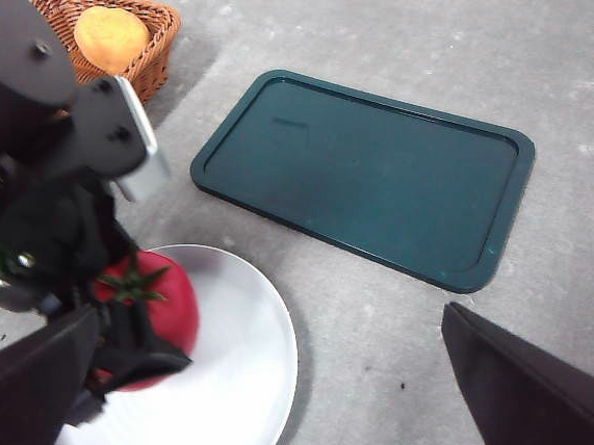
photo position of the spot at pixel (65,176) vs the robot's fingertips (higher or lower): higher
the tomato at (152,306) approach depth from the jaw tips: 11.8 centimeters
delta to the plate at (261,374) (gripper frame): 0.6 centimeters to the left, 14.9 centimeters down, 15.1 centimeters forward
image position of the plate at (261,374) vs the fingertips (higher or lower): lower
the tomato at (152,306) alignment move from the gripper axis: 6.5 centimeters to the left, 7.3 centimeters down
